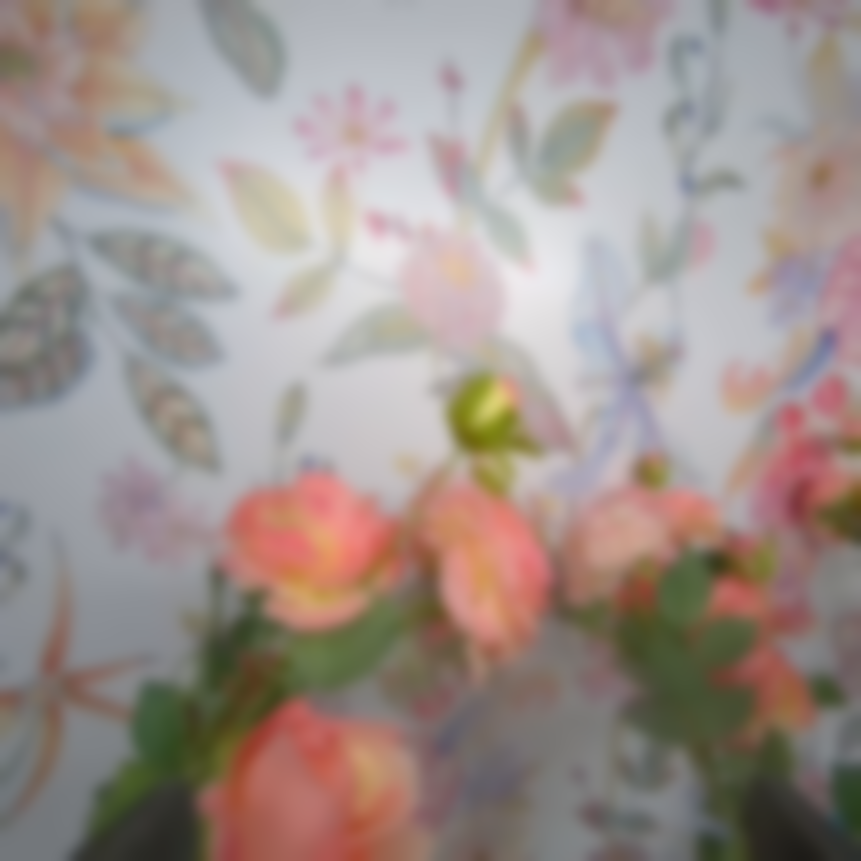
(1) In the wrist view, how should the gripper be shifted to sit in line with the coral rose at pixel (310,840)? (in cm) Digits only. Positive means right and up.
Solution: (-4.4, -6.1)
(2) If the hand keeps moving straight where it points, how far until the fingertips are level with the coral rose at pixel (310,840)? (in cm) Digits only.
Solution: 3.6
